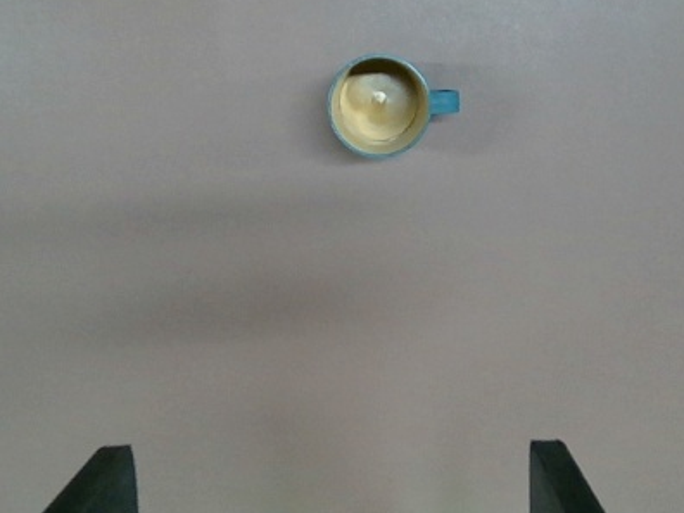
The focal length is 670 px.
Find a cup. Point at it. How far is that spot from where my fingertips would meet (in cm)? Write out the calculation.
Where the fingertips would meet: pixel (333, 455), depth ~ 16.4 cm
Cup: pixel (382, 104), depth ~ 61.3 cm
Ahead = object depth - fingertip depth = 61.3 - 16.4 = 44.9 cm
Right of the fingertips ~ 1.6 cm
Down from the fingertips ~ -15.8 cm
Total distance = sqrt(ahead**2 + right**2 + down**2) = sqrt(44.9**2 + 1.6**2 + (-15.8)**2) = 47.6 cm
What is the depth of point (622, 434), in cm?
67.5
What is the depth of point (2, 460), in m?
0.693
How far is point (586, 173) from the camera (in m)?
0.624
